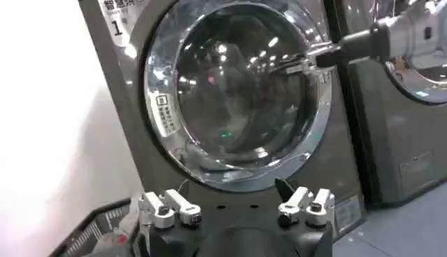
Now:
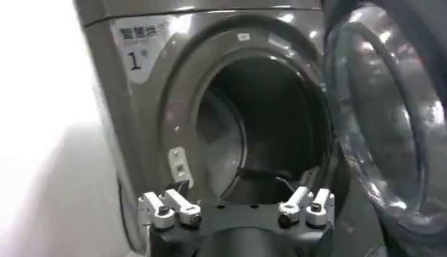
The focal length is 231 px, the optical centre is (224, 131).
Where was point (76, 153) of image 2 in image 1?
[107, 107]
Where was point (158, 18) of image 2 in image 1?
out of view
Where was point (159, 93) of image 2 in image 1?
[139, 54]
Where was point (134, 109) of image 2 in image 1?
[120, 67]
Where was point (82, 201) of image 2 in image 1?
[115, 146]
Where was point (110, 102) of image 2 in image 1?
[103, 62]
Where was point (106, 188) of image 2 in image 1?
hidden
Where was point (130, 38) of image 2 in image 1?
[112, 9]
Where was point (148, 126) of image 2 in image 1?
[131, 81]
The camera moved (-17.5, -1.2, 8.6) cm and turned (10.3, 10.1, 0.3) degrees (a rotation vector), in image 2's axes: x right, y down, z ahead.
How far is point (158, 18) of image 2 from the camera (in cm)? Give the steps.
Same point in image 1: out of view, so can't triangulate
Depth by eye ≈ 45.6 cm
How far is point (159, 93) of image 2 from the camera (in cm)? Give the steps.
Same point in image 1: (139, 54)
Lens distortion: small
Without the rotation = (139, 54) rotated by (-10.3, -10.1, -0.3) degrees = (94, 94)
Parallax in x = 94 - 159 = -65 px
Pixels from centre = 94 - 224 = -130 px
Depth = (focal length × move right - pixels from centre × move ahead) / parallax = (231 × (-17.5) - (-130) × 8.6) / (-65) = (-4042.5 - (-1118)) / (-65) = -2924.5 / (-65) = 45.0 cm
